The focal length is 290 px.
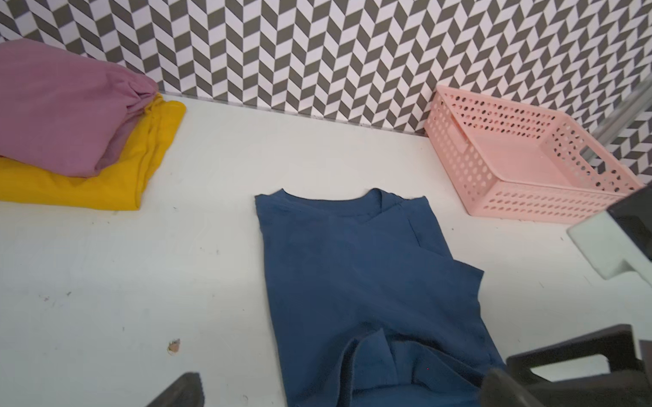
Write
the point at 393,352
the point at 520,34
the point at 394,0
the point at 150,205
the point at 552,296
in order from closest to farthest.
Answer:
1. the point at 393,352
2. the point at 150,205
3. the point at 552,296
4. the point at 394,0
5. the point at 520,34

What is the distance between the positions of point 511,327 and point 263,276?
11.99 inches

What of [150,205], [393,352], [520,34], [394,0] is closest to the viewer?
[393,352]

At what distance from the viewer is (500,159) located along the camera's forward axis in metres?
0.60

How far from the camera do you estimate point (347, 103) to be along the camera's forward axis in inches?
22.00

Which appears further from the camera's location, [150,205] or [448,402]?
[150,205]

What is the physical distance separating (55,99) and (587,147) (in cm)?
87.2

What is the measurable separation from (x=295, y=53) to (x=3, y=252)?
43.8 cm

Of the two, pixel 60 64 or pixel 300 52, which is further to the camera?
pixel 300 52

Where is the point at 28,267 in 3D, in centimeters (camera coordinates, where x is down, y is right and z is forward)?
(5.5, -27.5, 25.9)

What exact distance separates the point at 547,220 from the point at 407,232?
28.2cm

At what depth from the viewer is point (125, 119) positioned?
0.35m

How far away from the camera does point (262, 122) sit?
0.49 meters

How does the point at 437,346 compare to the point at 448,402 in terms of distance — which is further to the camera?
the point at 437,346

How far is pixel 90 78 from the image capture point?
35.2 centimetres

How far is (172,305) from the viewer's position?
0.885 feet

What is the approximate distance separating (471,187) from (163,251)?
44.1cm

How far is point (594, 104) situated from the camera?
2.117ft

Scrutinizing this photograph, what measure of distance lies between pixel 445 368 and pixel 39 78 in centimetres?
52.1

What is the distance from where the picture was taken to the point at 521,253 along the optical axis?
44.4 cm

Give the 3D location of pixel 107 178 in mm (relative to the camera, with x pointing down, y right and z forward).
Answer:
(-26, -239, 310)

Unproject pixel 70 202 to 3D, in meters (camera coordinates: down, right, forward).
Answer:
(-0.001, -0.274, 0.303)

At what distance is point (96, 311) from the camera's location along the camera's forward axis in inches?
9.87
